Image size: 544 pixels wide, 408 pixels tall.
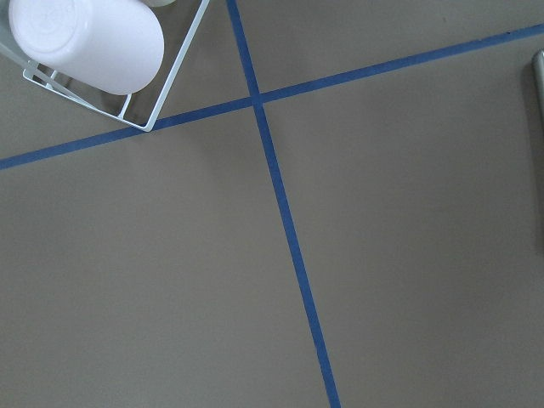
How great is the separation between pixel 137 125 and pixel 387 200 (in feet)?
0.837

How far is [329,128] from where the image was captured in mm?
395

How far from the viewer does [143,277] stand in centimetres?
38.8

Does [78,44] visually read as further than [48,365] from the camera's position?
No

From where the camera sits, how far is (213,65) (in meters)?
0.396

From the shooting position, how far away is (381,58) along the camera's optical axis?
398 millimetres

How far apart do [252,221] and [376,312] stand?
0.498 feet

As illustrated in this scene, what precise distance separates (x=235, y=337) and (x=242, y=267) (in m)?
0.068

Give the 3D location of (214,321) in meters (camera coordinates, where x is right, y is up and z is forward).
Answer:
(-0.057, -0.113, 0.387)

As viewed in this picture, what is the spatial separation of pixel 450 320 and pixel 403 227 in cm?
10.3

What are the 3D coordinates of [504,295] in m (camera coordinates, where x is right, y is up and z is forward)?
(0.229, -0.088, 0.390)

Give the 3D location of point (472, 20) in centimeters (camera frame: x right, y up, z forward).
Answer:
(20.3, 18.9, 40.0)

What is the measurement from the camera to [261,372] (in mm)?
385

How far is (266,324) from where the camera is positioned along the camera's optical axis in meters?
0.387

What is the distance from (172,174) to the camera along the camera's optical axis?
392mm

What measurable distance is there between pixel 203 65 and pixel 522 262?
1.224 ft

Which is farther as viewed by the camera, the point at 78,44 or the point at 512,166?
the point at 512,166

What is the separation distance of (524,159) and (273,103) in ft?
0.844

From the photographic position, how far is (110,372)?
1.261ft

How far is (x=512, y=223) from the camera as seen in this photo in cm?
39.2
